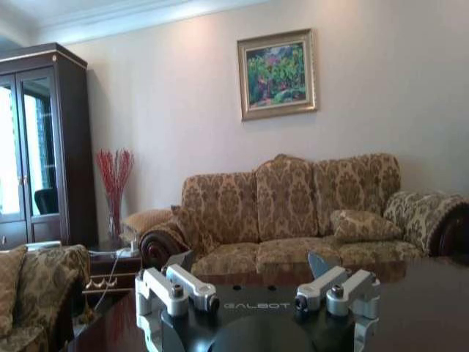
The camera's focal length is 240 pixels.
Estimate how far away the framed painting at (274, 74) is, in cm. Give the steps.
Physical size ≈ 76.3 cm
Opposite edges: (240, 77), (314, 72)
Size in the image = sqrt((314 - 240)^2 + (77 - 72)^2) = 74 px
Distance = focal length * physical size / size in the image = 240 * 76.3 / 74 = 247.5 cm
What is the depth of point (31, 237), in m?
2.387
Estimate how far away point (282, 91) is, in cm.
248.6
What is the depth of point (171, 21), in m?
2.621
